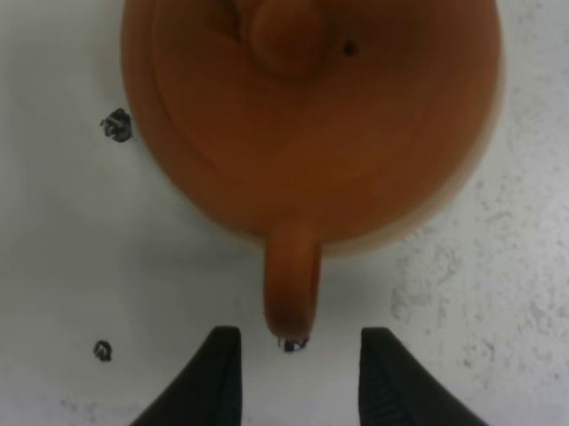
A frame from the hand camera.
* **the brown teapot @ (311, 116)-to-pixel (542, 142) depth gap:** 5.5 cm.
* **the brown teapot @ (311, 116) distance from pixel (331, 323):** 9.0 cm.
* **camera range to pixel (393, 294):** 17.4 cm.
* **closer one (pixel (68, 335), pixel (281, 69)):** Pixel (281, 69).
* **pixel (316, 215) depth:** 11.4 cm.
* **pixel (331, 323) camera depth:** 17.7 cm.
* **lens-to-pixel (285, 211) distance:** 11.4 cm.
